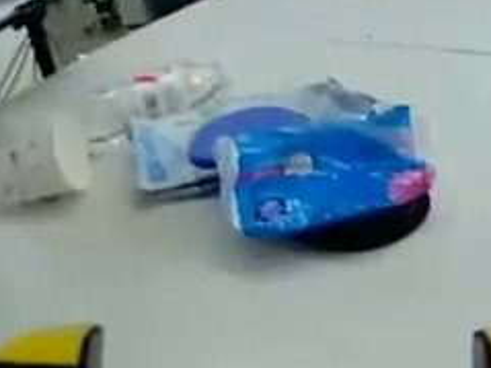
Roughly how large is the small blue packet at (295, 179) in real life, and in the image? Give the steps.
Physical size ≈ 13.3 cm
Opposite edges: (223, 193), (419, 157)
Size in the image = sqrt((419 - 223)^2 + (193 - 157)^2) = 199 px
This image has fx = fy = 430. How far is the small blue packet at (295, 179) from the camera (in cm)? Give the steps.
Depth = focal length * physical size / size in the image = 430 * 13.3 / 199 = 28.7 cm
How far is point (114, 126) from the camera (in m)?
0.399
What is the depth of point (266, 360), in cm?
20.0
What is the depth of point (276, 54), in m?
0.595
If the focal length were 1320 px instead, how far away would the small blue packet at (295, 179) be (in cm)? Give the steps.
Depth = focal length * physical size / size in the image = 1320 * 13.3 / 199 = 88.2 cm
